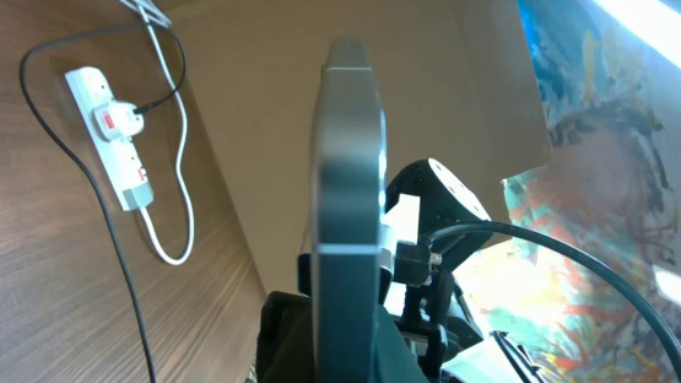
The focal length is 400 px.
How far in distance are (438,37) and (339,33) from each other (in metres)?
0.224

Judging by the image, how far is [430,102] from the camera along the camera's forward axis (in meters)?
0.912

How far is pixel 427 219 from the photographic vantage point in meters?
0.258

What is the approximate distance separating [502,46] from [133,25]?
764 mm

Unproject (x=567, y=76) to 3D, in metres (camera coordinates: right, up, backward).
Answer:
(1.309, 0.662, -2.254)

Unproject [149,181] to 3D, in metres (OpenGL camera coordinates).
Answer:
(-0.311, 0.017, -0.647)

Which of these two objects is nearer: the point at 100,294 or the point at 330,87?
the point at 330,87

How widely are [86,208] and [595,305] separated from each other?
2.764m

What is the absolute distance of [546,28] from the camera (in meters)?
2.231

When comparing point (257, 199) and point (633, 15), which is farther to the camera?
point (633, 15)

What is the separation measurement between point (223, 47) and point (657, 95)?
2.442 m

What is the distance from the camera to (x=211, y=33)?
0.910 meters

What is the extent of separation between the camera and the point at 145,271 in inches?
22.51

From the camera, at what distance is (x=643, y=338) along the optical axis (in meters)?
2.414

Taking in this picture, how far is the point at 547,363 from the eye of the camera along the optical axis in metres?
2.500

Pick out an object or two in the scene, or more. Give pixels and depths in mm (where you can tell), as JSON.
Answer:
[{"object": "black cable", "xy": [106, 214]}, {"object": "socket", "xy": [123, 161], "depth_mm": 557}]

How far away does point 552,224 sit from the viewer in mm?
2380

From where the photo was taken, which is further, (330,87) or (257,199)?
(257,199)
